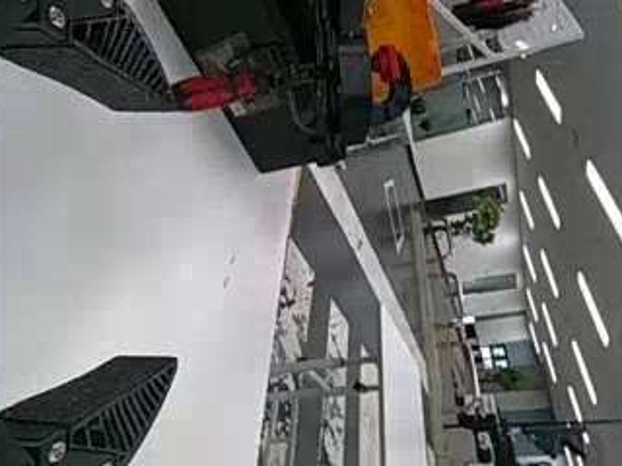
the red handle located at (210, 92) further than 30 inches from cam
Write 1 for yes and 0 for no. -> 0
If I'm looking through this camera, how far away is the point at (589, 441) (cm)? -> 817.4 centimeters
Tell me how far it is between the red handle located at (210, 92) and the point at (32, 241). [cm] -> 20.8 centimeters
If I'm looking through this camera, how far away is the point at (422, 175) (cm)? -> 956.5 centimeters
